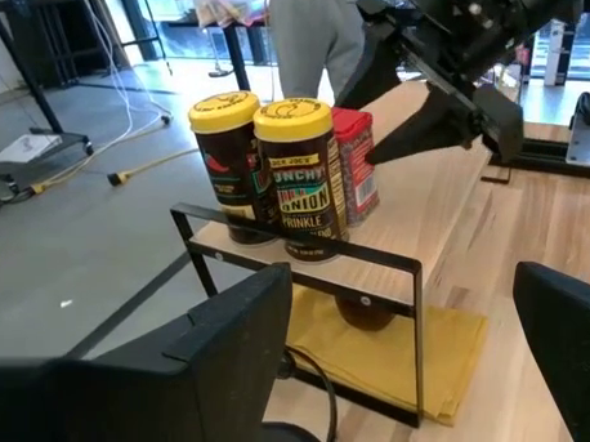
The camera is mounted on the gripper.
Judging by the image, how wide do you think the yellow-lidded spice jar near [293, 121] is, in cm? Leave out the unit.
4.5
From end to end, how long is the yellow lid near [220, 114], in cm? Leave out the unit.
4.4
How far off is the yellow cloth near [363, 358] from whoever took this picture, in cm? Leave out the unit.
39.8
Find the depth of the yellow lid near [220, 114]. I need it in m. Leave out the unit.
0.266
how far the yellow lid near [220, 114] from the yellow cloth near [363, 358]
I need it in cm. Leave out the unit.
25.8
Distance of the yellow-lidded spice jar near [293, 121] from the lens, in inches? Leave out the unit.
9.7
